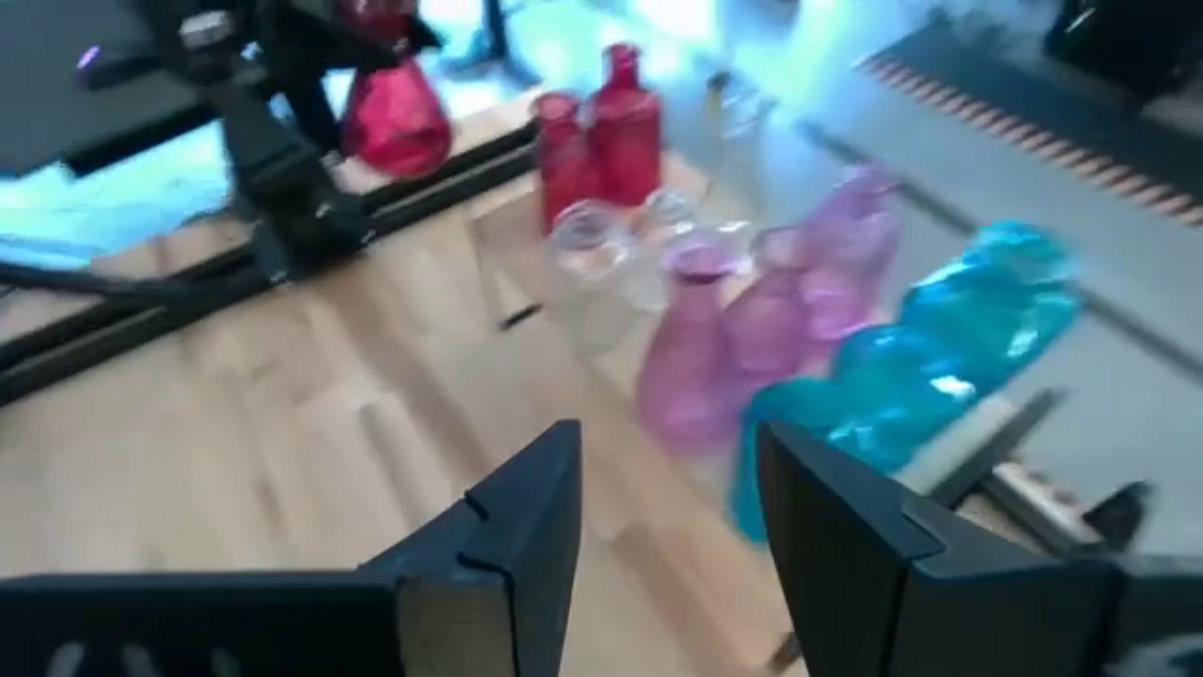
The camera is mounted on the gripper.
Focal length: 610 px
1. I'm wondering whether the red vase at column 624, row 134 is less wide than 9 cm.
Yes
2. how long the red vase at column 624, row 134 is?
Approx. 12.8 cm
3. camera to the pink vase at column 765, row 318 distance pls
Approx. 36.1 cm
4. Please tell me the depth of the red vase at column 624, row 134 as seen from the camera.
Approx. 47.7 cm
